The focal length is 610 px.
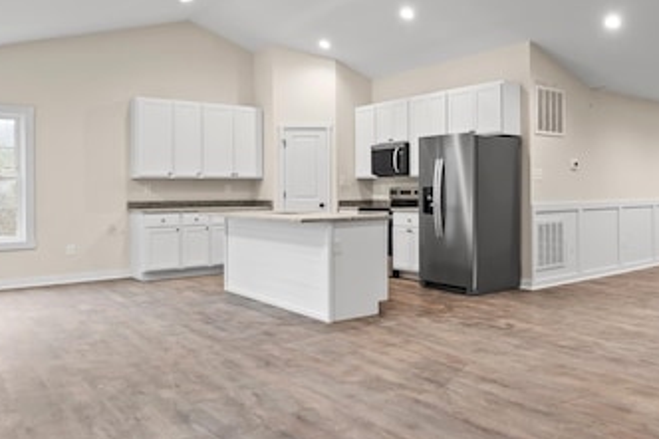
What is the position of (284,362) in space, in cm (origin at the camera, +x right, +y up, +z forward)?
(-26, -93, 416)

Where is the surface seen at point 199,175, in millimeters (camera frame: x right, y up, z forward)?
(-1679, 607, 8707)

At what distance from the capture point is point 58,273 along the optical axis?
817cm

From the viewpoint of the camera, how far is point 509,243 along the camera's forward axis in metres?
6.49

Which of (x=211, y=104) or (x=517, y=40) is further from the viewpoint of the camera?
(x=211, y=104)

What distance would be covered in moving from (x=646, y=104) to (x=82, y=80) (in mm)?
7572

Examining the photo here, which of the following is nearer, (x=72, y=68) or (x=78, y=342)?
(x=78, y=342)

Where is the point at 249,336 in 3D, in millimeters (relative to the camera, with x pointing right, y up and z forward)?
(-575, -890, 4927)

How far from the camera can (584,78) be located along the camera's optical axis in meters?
7.04

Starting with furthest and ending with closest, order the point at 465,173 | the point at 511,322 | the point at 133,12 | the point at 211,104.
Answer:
1. the point at 211,104
2. the point at 133,12
3. the point at 465,173
4. the point at 511,322

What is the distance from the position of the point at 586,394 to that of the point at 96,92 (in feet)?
23.4

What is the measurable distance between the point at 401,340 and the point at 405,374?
0.81m

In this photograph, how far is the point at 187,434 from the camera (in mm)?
3073

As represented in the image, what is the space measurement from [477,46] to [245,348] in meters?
4.33

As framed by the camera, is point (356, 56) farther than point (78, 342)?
Yes

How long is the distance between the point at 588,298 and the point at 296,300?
290 cm

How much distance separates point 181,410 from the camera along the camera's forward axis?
341 cm

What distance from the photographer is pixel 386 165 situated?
26.2 feet

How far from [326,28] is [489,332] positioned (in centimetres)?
472

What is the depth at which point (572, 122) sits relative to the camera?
6.89 metres

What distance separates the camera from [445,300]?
19.8 ft

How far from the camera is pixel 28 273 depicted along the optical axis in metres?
8.02

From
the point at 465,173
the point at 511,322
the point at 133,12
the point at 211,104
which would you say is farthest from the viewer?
the point at 211,104
